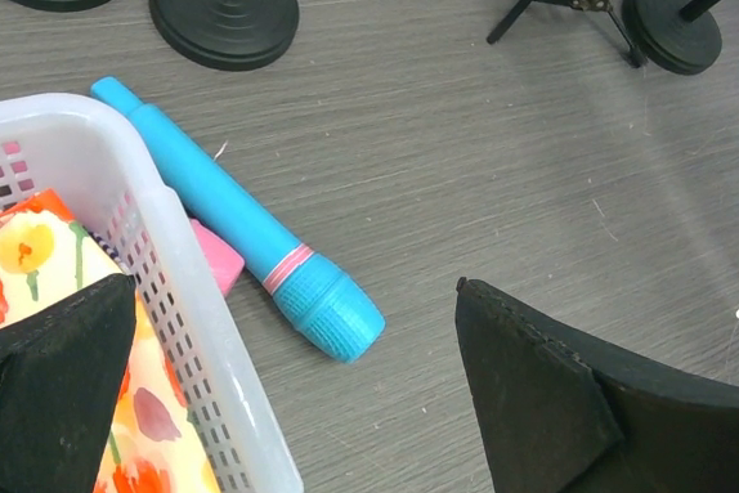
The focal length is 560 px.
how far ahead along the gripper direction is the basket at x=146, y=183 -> 8.8cm
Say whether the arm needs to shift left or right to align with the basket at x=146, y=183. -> left
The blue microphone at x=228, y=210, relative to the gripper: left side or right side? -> left
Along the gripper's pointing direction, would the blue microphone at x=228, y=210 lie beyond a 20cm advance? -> no
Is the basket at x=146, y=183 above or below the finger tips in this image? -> above
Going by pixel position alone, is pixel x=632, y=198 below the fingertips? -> no
